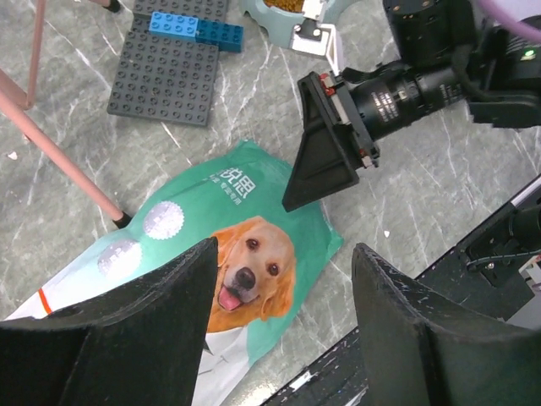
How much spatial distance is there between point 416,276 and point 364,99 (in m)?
0.291

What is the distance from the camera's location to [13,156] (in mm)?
489

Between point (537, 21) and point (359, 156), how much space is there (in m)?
0.172

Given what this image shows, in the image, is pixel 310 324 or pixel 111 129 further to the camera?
pixel 111 129

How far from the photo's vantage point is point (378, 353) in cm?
9.6

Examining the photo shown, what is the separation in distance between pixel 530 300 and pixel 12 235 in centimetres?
69.7

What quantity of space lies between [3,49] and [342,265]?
54.8 centimetres

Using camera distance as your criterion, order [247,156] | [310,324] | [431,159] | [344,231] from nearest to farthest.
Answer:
[247,156] < [310,324] < [344,231] < [431,159]

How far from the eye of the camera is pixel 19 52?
52.6 cm

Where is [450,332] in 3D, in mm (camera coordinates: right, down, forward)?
(30, 22, 58)

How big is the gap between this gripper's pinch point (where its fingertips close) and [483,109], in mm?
234

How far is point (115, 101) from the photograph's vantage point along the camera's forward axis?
1.633ft

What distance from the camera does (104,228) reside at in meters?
0.476

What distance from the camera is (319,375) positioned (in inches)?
17.78

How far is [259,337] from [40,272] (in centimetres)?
28.4

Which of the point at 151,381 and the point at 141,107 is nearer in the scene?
the point at 151,381

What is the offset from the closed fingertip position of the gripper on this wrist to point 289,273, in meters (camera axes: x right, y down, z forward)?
(0.015, 0.058, 0.247)

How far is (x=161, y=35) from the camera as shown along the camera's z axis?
1.729ft

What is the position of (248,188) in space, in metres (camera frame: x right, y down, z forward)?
(-0.024, -0.016, 0.404)

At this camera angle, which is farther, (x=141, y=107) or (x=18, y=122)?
(x=141, y=107)

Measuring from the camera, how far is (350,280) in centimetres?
48.6

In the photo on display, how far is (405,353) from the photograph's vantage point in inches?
2.82

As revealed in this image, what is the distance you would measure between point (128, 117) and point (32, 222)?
0.178m

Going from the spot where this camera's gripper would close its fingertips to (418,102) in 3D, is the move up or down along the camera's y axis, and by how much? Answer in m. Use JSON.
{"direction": "up", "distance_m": 0.106}

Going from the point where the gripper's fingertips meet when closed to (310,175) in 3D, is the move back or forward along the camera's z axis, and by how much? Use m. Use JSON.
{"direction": "forward", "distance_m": 0.183}

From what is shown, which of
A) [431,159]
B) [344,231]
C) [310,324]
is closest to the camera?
[310,324]

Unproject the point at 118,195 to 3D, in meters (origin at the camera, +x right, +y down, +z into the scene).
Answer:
(-0.195, -0.009, 0.488)
